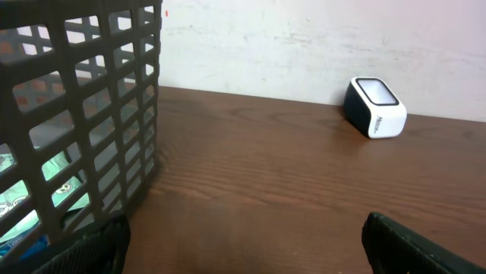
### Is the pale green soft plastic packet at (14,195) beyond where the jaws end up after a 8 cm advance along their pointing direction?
yes

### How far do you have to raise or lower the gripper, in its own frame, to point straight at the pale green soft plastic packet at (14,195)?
In the tool frame, the vertical correction needed to align with the pale green soft plastic packet at (14,195) is 7.5 cm down.

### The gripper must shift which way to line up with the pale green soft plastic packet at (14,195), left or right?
The pale green soft plastic packet at (14,195) lies to the gripper's left.

